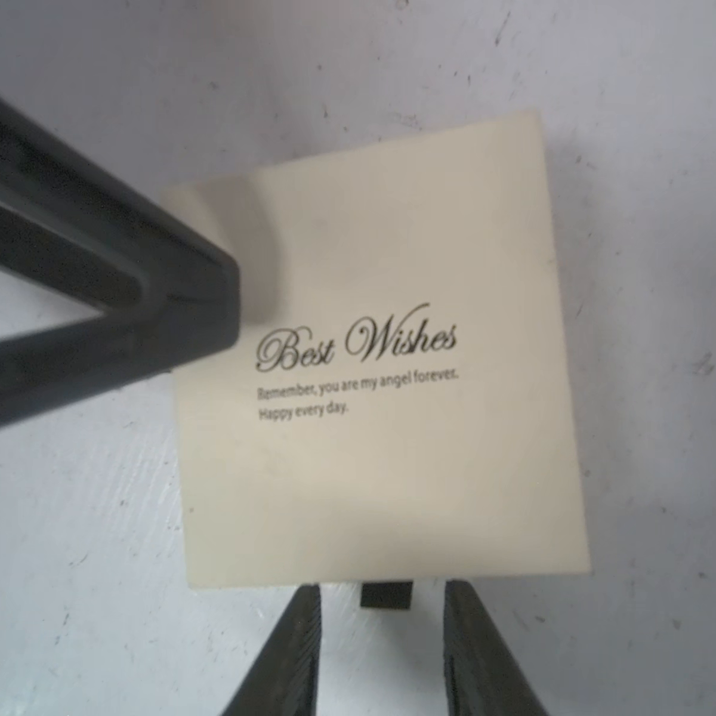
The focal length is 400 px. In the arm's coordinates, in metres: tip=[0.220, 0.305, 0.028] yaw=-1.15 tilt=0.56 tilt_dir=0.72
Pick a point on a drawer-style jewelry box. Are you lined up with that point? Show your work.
Drawer-style jewelry box: pixel (376, 383)
Spot straight below the gripper: (367, 567)
Error right in the image ≈ 0.004 m
Error up in the image ≈ 0.046 m
Image right, in the arm's axes = (cos(yaw), sin(yaw)) = (cos(-1.15), sin(-1.15)) = (0.408, -0.913)
Image up, in the arm's axes = (-sin(yaw), cos(yaw)) = (0.913, 0.408)
Move = error right × image right + error up × image up = 0.004 × (0.408, -0.913) + 0.046 × (0.913, 0.408) = (0.044, 0.015) m
New position = tip + move = (0.220, 0.305) + (0.044, 0.015) = (0.264, 0.320) m
Distance to move = √(0.044² + 0.015²) = 0.046 m
Lined up (within 0.02 m)? 0.046 ≥ 0.02, so no
